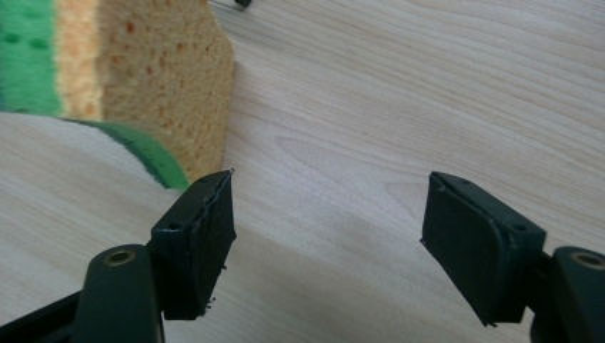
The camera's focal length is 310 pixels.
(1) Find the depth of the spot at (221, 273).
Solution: 14.7 centimetres
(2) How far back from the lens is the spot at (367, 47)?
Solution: 17.3 centimetres
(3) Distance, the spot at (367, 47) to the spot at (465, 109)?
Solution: 6.3 centimetres
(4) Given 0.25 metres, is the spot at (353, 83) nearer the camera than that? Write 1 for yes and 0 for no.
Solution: 1
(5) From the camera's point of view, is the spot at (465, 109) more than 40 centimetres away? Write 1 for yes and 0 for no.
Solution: 0
